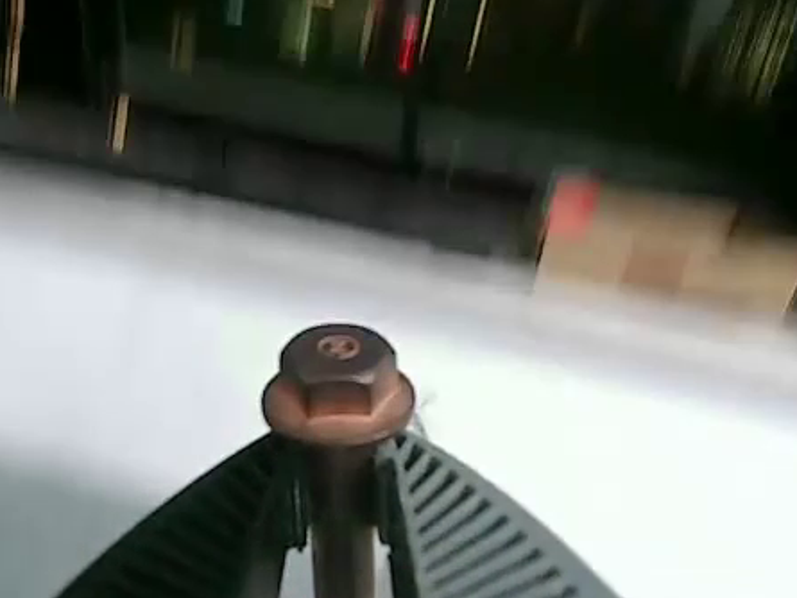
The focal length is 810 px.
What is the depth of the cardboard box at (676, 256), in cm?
66.7
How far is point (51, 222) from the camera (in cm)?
63.1
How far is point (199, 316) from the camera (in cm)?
63.7
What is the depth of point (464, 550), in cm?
9.5
